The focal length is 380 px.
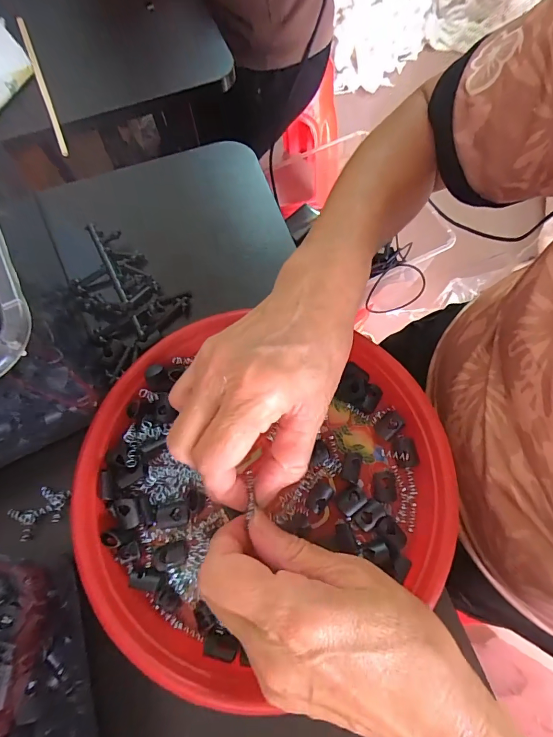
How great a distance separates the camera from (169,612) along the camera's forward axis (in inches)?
9.31

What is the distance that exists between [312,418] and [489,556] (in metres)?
0.212

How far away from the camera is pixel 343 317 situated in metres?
0.207

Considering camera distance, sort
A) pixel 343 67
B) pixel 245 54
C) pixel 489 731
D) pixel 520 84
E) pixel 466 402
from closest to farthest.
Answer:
pixel 489 731 < pixel 520 84 < pixel 466 402 < pixel 245 54 < pixel 343 67

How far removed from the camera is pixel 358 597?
16.1 cm

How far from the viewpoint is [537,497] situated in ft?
0.837

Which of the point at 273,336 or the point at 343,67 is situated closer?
the point at 273,336

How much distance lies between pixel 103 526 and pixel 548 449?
0.291 metres

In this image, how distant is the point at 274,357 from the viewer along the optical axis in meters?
0.176

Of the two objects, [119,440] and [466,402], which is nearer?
[119,440]

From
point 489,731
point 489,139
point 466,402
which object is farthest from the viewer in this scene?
point 466,402

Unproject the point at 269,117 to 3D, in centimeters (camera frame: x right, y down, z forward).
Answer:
(-1.4, -48.3, 73.4)

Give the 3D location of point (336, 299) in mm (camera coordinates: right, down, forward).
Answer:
(33, -37, 208)

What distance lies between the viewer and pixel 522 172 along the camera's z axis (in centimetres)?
24.3

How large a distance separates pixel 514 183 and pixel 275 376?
22.0 centimetres

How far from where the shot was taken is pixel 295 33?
0.619 m

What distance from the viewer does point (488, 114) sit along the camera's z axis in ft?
0.783

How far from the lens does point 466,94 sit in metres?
0.246

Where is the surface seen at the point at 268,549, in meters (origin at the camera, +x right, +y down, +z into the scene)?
(-0.004, 0.087, 0.182)

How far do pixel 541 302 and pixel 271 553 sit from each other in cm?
22.3

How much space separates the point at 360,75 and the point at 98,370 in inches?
67.82

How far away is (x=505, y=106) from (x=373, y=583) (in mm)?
279

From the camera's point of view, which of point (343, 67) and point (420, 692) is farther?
point (343, 67)
